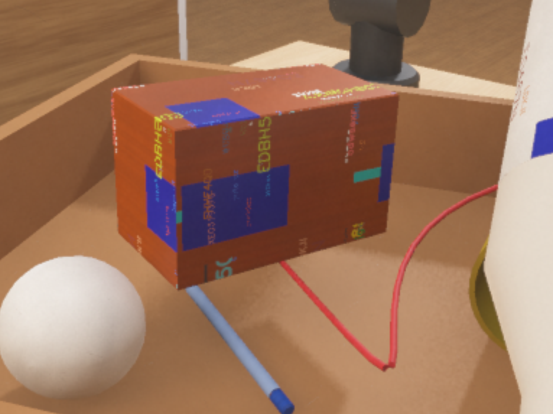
Query: Is it the point at x=532, y=387 or the pen seen at x=243, y=352 that's farther from the camera?
Result: the pen seen at x=243, y=352
Query: Is it the point at x=438, y=207 or the point at x=243, y=80 that's farther from the camera?
Result: the point at x=438, y=207
Query: What is the depth value of the box seen at x=250, y=168 in millimetres?
Result: 372 millimetres
Query: The point at x=332, y=201 to the box seen at x=250, y=168, how far in millimetres?
Result: 56 millimetres
